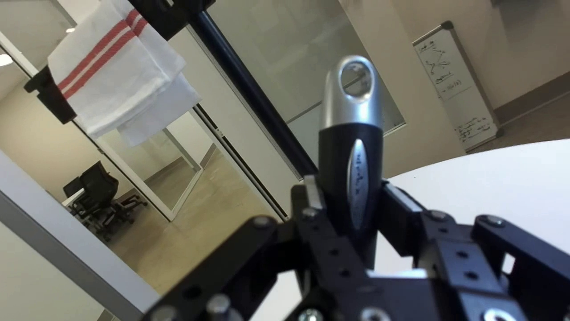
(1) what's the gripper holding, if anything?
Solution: it looks like it's holding a utensil-style handle that's black with a silver end and a hole for hanging.
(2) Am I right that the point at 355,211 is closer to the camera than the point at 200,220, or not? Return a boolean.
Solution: true
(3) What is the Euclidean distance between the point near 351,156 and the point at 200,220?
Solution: approximately 10.1 feet
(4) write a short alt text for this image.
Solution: a robot gripper with a black and silver handle in front of a white table in a glass-walled office.
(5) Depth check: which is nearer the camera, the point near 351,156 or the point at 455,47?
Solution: the point near 351,156
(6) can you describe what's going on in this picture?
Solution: this is a tilted view of an office-like space with glass walls, an office chair and a whiteboard in the background. a white cloth with red stripes hangs at the upper left, and a round-edged white table sits on the right. in the foreground, dark gripper fingers surround a black and silver handle.
